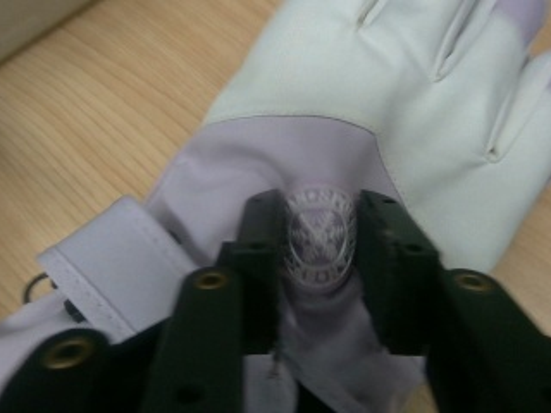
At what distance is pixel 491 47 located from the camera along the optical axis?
0.361ft

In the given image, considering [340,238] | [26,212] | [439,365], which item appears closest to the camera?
[439,365]

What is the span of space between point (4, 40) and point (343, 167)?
0.22 m

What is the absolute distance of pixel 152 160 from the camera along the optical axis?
0.620 feet

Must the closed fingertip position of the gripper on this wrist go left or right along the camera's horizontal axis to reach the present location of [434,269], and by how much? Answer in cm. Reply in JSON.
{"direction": "right", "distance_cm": 2.0}

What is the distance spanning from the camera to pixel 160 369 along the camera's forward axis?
1.97 inches

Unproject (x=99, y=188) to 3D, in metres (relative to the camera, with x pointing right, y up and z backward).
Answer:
(-0.087, 0.009, -0.185)

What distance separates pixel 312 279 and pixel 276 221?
0.79 inches

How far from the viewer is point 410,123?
11.2 cm

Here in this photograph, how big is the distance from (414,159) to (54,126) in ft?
0.61

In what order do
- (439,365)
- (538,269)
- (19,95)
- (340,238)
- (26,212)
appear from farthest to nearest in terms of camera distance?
(19,95), (26,212), (538,269), (340,238), (439,365)

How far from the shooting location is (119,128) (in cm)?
19.8

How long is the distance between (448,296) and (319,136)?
57mm

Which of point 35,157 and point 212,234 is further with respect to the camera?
point 35,157

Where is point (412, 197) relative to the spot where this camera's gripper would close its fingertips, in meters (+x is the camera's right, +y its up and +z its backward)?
(0.032, 0.011, -0.003)

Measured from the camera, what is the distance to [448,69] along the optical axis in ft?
0.37

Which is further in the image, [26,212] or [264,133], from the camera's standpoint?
[26,212]

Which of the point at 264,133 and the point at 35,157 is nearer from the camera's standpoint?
the point at 264,133

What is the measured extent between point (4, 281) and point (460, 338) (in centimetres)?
18.8

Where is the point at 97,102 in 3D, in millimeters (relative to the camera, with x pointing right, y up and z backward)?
(-98, 57, -206)

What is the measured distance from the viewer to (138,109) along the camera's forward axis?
0.20 meters

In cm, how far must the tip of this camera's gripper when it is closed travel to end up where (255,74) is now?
5.2

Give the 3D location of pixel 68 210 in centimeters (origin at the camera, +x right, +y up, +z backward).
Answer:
(-10.0, -0.2, -18.1)

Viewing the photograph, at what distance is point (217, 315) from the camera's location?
0.06 metres

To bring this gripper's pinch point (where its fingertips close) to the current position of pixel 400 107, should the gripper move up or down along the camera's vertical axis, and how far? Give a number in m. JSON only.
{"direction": "up", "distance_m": 0.038}

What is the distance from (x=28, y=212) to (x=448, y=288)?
7.49 inches

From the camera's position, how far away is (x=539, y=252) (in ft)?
0.52
